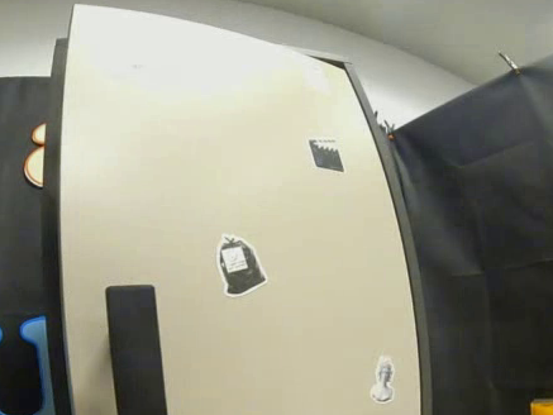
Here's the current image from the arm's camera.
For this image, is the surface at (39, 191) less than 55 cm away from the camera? no
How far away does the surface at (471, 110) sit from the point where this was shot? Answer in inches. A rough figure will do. 43 in, roughly.
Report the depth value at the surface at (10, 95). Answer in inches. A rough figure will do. It's 34 in away.
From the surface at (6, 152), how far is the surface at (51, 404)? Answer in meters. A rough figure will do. It comes to 0.66 m.
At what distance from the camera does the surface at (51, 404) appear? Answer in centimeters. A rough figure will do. Around 59 cm.
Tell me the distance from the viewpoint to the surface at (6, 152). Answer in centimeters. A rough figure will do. I'd estimate 80 cm.
